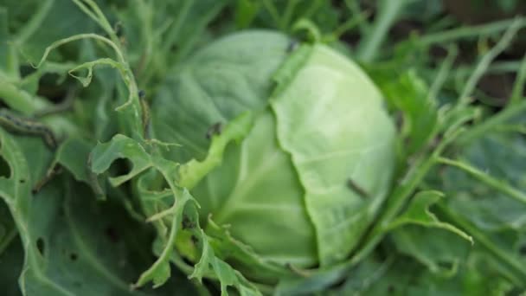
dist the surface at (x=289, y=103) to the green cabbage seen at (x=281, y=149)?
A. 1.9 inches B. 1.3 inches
B

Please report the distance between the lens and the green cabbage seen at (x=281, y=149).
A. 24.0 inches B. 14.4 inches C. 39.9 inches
A

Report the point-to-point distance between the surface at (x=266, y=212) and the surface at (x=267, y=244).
1.0 inches

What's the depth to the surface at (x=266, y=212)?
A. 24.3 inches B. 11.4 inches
A

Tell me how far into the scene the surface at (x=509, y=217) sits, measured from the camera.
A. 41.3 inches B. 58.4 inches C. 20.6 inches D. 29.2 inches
D

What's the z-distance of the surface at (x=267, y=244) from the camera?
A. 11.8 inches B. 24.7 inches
B

